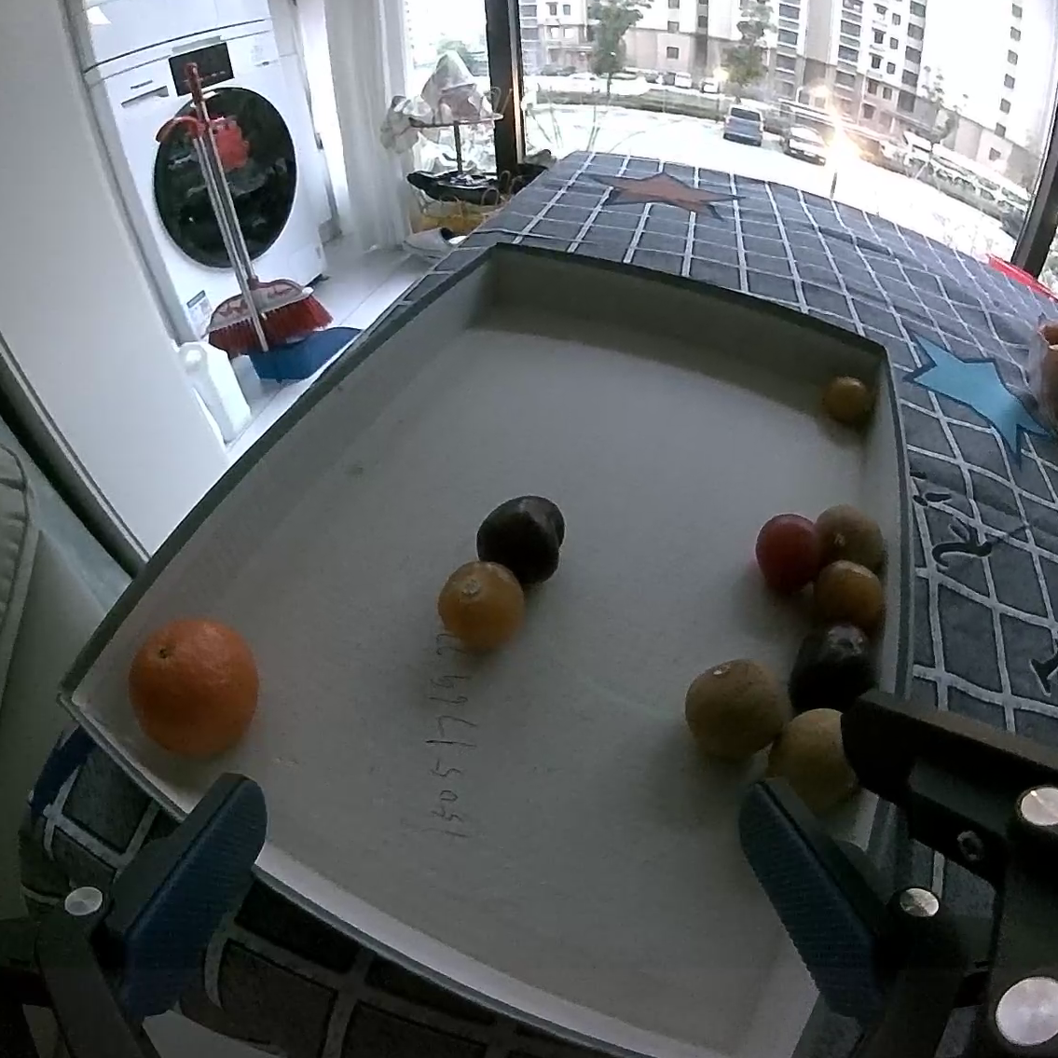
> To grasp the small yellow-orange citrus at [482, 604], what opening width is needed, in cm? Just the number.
2.3
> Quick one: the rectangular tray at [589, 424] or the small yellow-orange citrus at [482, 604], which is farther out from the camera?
rectangular tray
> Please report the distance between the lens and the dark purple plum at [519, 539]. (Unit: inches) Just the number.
6.3
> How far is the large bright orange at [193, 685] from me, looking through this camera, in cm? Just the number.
13.1
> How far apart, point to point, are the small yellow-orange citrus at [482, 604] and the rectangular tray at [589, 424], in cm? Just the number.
10.9
